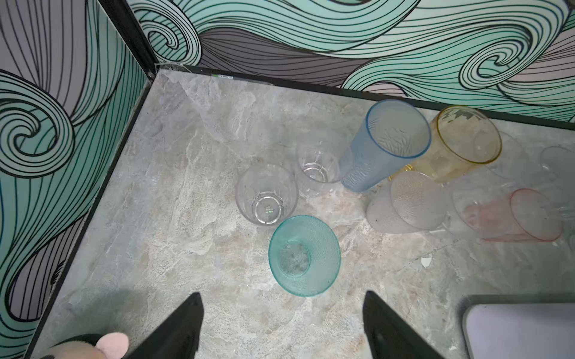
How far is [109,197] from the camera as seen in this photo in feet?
1.130

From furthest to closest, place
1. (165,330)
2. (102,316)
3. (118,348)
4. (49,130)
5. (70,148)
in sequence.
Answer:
(70,148)
(49,130)
(102,316)
(118,348)
(165,330)

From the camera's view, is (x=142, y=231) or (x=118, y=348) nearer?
(x=118, y=348)

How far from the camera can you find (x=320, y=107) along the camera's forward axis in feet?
1.432

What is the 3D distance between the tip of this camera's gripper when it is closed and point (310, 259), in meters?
0.240

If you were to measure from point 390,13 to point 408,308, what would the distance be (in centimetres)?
45.6

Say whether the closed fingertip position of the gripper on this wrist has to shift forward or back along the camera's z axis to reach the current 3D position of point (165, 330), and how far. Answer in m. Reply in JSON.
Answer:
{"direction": "back", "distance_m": 0.025}

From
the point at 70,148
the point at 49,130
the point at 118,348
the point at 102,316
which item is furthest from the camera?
the point at 70,148

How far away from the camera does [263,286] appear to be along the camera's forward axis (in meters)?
0.310

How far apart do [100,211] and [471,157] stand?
0.564 meters

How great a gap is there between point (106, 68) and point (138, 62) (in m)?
0.087

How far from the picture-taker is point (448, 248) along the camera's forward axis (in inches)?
13.62

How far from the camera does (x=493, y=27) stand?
35.0cm

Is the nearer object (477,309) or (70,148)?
(477,309)

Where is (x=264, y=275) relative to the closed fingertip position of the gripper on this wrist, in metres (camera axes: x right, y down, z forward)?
(-0.029, 0.082, 0.222)

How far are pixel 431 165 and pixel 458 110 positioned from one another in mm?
75

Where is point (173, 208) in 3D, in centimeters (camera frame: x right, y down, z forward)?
(-18.8, 3.8, 34.5)

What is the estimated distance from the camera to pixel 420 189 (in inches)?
10.77

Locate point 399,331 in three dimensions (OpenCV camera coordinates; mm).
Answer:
(39, 47, 68)

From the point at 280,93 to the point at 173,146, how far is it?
0.241 meters

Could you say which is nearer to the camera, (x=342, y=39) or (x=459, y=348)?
(x=459, y=348)

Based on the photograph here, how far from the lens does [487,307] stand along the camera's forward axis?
1.017 feet

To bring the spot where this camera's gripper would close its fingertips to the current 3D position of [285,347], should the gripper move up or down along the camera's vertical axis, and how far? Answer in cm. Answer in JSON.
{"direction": "down", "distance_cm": 16.4}

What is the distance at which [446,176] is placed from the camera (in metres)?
0.285

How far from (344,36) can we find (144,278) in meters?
0.523

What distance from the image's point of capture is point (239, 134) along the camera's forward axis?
1.321 ft

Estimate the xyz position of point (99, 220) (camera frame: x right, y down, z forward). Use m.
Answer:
(-0.300, 0.056, 0.330)
